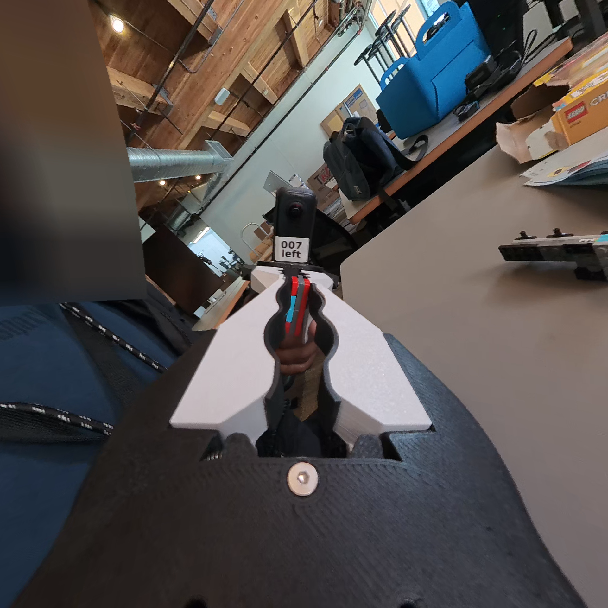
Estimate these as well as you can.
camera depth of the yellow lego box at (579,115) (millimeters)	282
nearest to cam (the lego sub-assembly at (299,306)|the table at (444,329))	lego sub-assembly
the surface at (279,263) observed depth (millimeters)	261
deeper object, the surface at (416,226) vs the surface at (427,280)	surface at (416,226)
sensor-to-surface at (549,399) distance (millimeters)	150
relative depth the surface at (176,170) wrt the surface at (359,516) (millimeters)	4070
